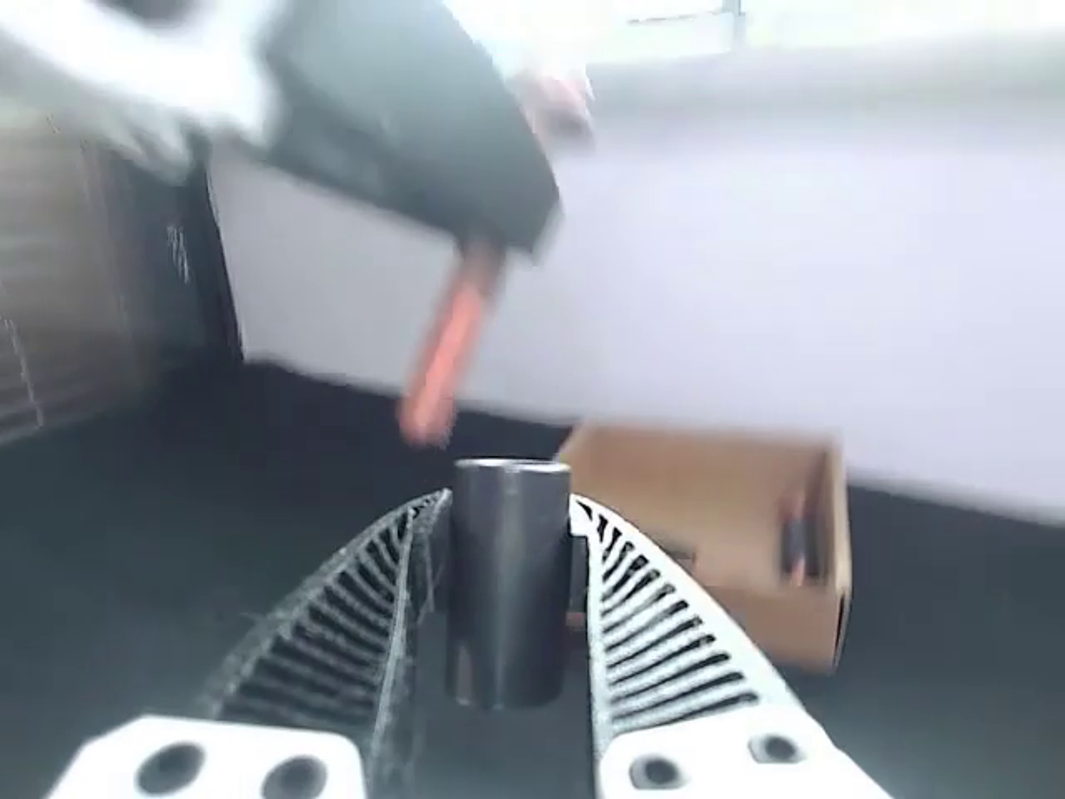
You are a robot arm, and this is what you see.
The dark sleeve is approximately 0.7 inches in width.
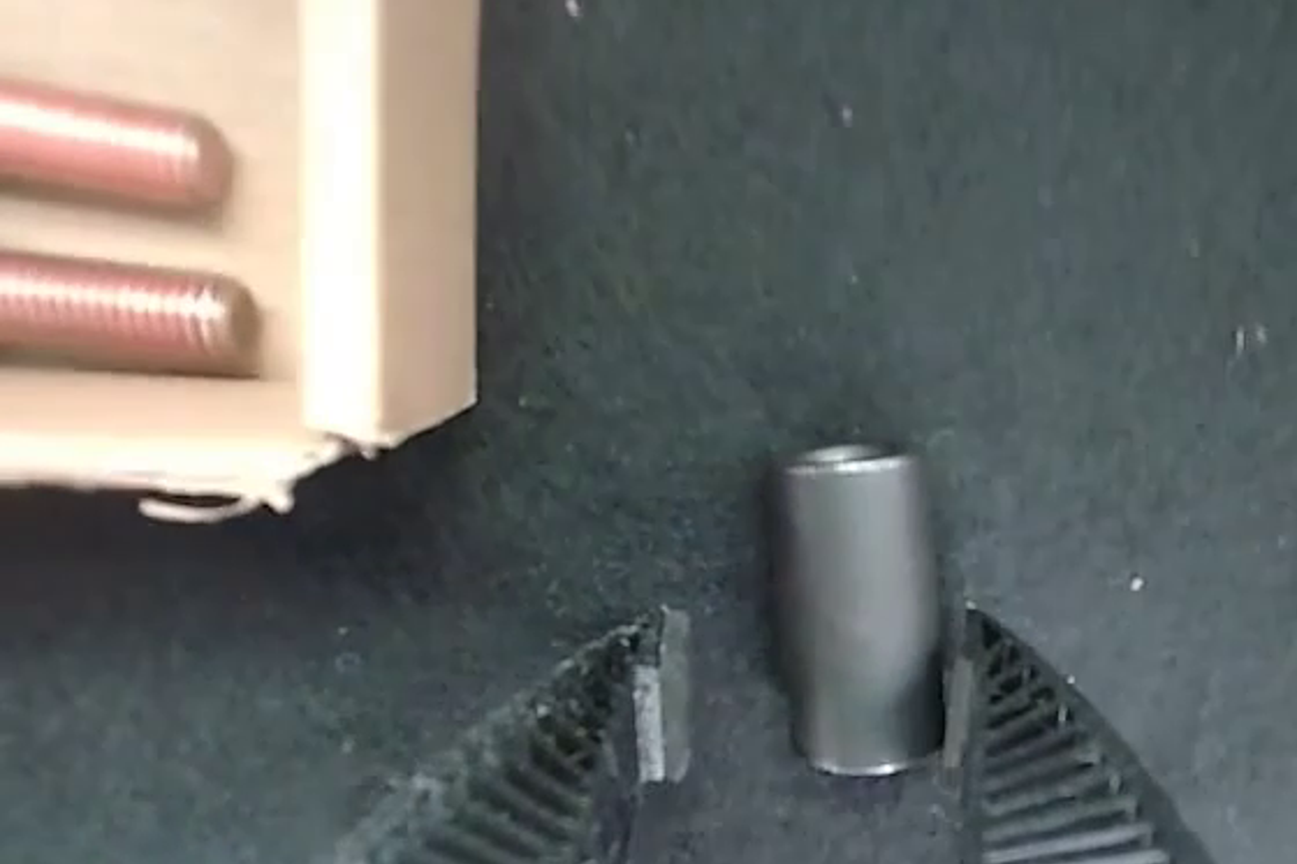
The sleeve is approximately 0.8 inches in width.
